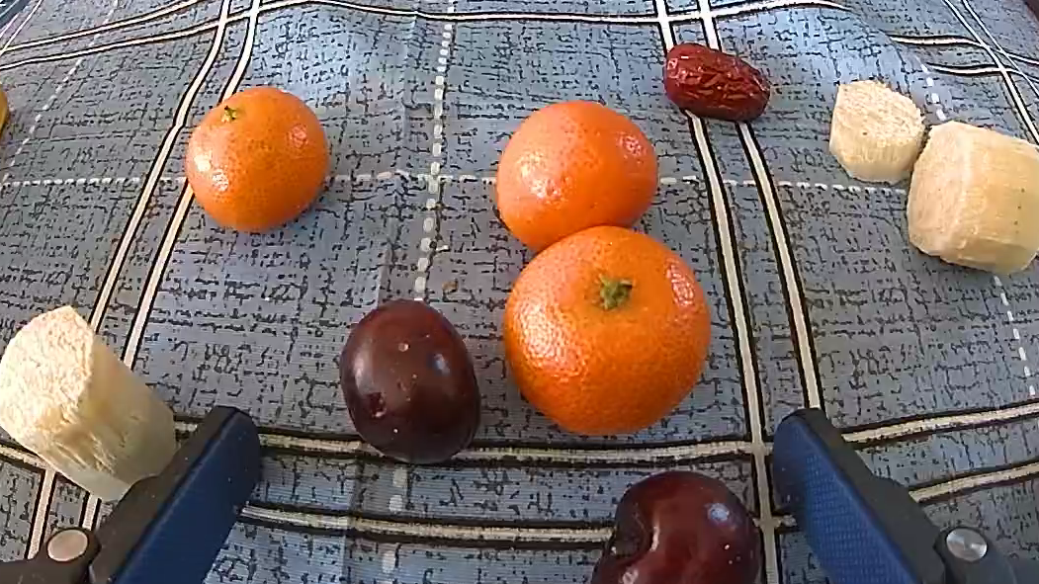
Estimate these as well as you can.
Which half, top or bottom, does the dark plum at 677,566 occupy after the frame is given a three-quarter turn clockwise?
Top.
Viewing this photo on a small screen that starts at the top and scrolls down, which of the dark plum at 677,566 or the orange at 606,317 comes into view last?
The dark plum.
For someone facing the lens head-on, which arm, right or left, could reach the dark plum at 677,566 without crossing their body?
Left.
